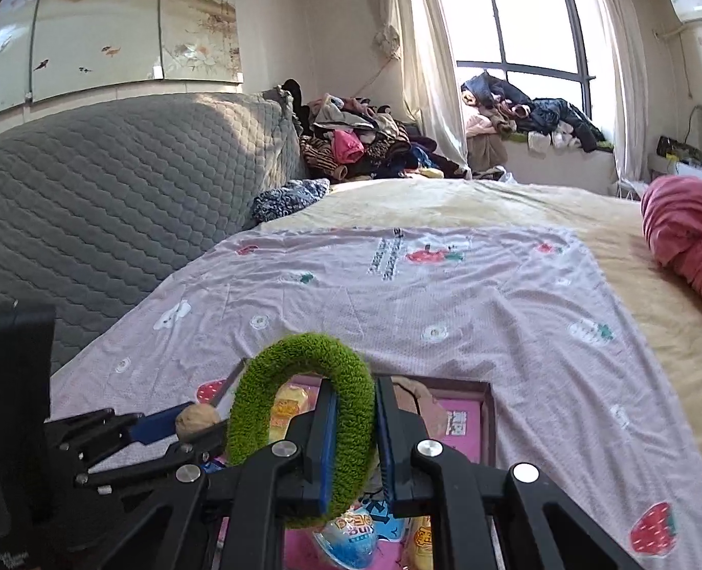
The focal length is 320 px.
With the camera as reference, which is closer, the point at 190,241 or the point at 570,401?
the point at 570,401

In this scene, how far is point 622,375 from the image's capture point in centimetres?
27.2

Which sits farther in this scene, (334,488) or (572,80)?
(572,80)

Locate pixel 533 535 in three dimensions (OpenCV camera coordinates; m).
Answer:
(0.035, 0.047, 0.038)

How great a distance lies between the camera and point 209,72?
1.152 meters

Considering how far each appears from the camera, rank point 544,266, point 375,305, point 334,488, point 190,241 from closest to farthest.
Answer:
point 334,488 → point 375,305 → point 544,266 → point 190,241

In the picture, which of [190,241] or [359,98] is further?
[359,98]

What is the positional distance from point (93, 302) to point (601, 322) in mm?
1012

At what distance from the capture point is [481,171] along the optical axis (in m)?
2.114

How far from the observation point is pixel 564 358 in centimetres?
32.2

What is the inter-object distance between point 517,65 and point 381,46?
1450mm

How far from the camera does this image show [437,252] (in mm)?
644

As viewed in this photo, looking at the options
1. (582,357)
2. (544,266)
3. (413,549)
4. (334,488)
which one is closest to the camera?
(334,488)

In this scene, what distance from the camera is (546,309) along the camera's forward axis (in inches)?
16.20

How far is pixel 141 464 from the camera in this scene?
0.107 meters

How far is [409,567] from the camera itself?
153mm

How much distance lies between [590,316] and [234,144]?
1254 mm

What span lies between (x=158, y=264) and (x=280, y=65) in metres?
1.746

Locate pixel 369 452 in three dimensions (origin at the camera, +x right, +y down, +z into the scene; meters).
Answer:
(0.006, 0.054, 0.091)

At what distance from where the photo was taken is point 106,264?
1.982 ft

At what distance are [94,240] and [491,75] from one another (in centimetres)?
313.3

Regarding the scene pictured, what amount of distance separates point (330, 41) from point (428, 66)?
2.865 feet

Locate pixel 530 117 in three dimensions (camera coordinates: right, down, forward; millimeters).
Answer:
(1467, -1419, 2023)
